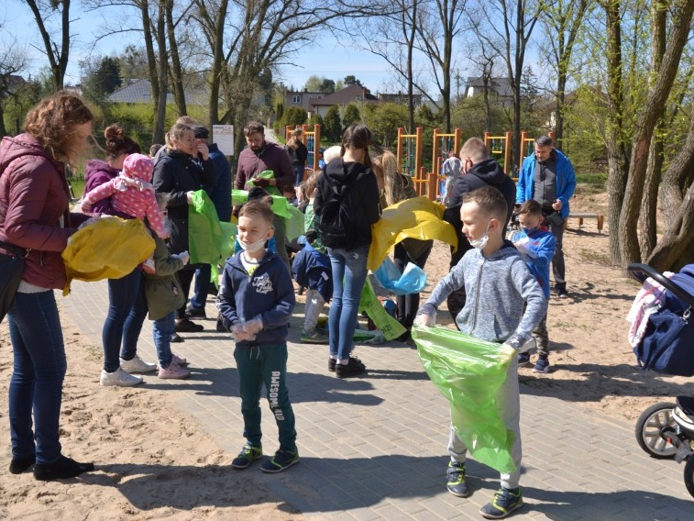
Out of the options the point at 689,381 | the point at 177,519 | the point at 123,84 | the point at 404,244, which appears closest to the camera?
the point at 177,519

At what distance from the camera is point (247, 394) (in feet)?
13.7

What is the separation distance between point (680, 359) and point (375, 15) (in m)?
23.8

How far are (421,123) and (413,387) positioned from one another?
42895mm

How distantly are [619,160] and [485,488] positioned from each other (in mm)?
10089

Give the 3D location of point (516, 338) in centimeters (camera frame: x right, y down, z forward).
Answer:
(85, 39, 352)

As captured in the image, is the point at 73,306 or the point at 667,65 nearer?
the point at 73,306

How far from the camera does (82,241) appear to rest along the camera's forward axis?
386cm

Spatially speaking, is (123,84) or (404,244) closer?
(404,244)

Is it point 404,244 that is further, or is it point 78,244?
point 404,244

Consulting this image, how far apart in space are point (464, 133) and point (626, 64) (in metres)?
38.0

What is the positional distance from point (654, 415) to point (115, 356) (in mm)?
3970

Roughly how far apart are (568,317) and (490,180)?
132 inches

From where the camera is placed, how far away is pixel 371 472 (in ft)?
14.0

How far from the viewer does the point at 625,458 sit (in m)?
4.63

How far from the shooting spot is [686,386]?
6.18 m

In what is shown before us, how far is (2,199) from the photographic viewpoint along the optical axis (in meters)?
3.73

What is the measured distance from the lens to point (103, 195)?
4.94 meters

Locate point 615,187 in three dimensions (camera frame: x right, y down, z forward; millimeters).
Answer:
(4849, -1315, 12694)

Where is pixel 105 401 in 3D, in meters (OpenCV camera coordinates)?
(-1.81, 1.06, 5.33)

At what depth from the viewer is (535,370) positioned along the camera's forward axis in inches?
256

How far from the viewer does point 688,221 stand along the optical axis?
10.8 meters

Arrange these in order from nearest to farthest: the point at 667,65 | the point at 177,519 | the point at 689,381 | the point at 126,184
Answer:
the point at 177,519 < the point at 126,184 < the point at 689,381 < the point at 667,65
